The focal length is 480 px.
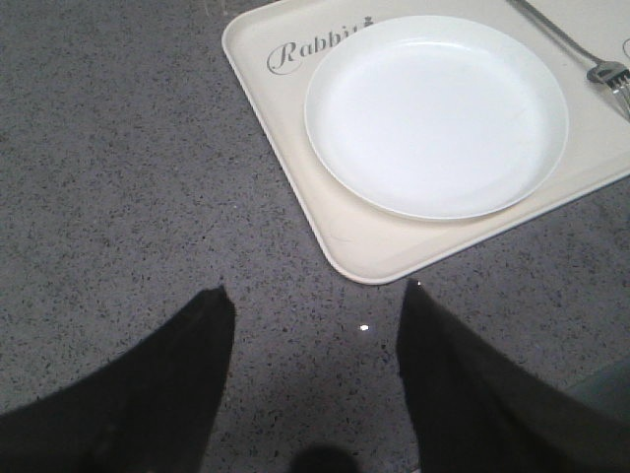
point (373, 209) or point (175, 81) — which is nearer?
point (373, 209)

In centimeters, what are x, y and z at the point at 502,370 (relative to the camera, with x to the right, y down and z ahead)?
(3.2, 2.6, 8.3)

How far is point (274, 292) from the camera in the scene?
30.6cm

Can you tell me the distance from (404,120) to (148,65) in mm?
219

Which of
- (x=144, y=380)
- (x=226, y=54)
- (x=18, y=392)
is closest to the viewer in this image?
(x=144, y=380)

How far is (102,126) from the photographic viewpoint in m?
0.379

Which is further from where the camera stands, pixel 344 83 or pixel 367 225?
pixel 344 83

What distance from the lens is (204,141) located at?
367 mm

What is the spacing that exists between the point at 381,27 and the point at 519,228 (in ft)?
0.625

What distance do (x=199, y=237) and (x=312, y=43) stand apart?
0.194m

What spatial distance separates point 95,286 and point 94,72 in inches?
7.66

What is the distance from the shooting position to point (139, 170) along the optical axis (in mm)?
357

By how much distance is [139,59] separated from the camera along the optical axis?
1.352 ft

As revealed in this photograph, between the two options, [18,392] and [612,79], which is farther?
[612,79]

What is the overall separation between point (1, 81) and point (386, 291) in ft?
1.191

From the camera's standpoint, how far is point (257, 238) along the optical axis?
32.5 centimetres

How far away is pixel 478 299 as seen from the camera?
297 millimetres

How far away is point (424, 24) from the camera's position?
15.46 inches

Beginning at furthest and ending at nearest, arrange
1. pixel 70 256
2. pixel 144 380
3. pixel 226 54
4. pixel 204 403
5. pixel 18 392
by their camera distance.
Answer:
pixel 226 54
pixel 70 256
pixel 18 392
pixel 204 403
pixel 144 380

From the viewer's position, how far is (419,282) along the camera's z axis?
303 mm

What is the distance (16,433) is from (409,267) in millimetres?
261

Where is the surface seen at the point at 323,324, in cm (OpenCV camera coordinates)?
(0.5, 6.7, 29.5)

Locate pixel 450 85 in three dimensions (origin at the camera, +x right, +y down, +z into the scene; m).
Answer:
(0.105, -0.100, 0.377)
